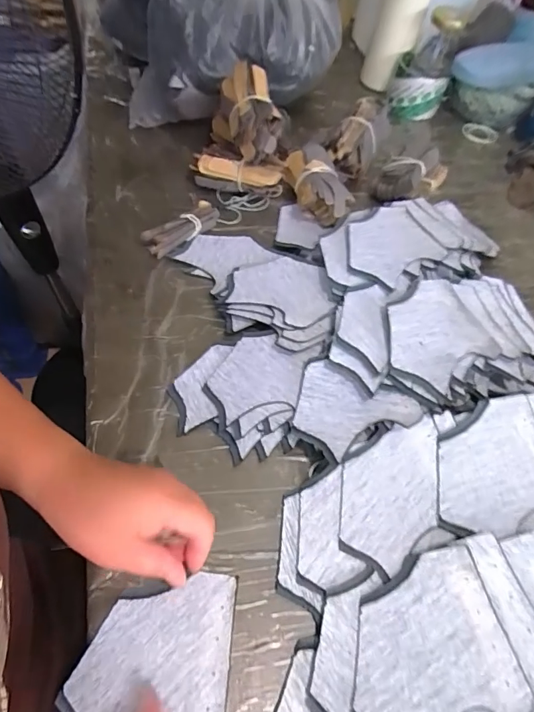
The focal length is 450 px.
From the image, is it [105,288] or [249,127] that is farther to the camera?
[249,127]

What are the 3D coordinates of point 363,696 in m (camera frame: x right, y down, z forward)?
(0.063, 0.229, 0.292)

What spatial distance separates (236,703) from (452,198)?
2.019 feet

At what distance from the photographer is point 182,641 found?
30.8 cm

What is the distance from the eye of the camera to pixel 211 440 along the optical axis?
15.72 inches

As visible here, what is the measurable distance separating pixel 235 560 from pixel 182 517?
8.3 centimetres

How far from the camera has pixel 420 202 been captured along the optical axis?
0.595 meters

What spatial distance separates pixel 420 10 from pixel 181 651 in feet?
2.790

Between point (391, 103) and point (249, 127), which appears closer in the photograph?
point (249, 127)

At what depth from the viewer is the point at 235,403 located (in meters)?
0.414

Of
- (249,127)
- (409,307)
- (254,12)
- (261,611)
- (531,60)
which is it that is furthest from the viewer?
(531,60)

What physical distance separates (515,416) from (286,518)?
0.217 metres

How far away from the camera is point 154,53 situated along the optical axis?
0.572m

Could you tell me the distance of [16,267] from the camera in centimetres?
89.3

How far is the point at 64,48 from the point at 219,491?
0.396m

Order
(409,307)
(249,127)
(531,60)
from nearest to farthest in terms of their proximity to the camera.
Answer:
(409,307)
(249,127)
(531,60)

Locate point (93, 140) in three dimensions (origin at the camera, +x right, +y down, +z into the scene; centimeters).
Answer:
(-23.3, -28.2, 59.3)

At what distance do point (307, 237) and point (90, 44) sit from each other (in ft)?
1.766

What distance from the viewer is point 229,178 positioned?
1.842 ft

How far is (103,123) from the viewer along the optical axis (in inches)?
24.76

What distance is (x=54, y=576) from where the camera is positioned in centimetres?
34.1

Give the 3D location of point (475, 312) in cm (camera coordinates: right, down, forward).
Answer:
(20.8, -4.0, 47.7)

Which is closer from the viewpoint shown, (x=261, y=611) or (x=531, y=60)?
(x=261, y=611)
